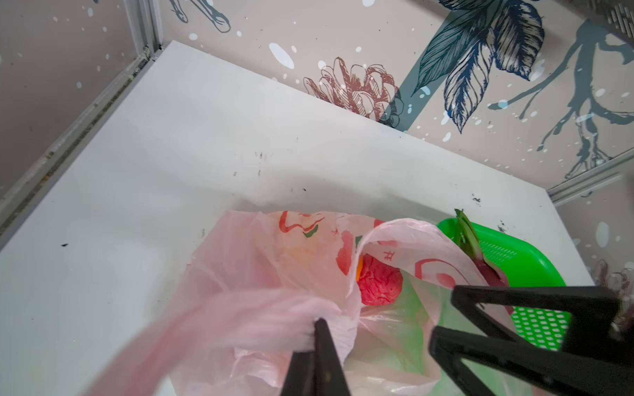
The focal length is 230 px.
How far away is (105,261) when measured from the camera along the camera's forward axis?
0.894 ft

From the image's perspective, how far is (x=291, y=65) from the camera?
0.533 m

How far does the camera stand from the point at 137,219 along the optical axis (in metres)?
0.306

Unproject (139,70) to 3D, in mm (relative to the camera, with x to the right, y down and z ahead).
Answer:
(-367, -247, 475)

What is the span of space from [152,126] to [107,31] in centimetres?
19.3

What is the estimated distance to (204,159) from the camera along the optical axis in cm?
38.3

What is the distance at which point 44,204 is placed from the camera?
0.277 m

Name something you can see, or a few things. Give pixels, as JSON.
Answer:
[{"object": "plastic bag", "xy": [255, 253]}]

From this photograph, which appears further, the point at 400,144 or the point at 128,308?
the point at 400,144

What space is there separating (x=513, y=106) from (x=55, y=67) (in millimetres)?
895

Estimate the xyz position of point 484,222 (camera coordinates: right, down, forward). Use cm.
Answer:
(40.1, 5.5, 57.1)

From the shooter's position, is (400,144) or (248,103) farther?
(400,144)

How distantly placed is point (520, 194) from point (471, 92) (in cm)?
35.1

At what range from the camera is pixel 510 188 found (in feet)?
2.277

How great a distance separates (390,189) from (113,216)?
474 millimetres

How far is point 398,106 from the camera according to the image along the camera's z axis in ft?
1.967

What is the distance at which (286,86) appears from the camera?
549 millimetres

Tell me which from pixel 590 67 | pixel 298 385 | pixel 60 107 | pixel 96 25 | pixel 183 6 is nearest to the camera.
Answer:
pixel 298 385
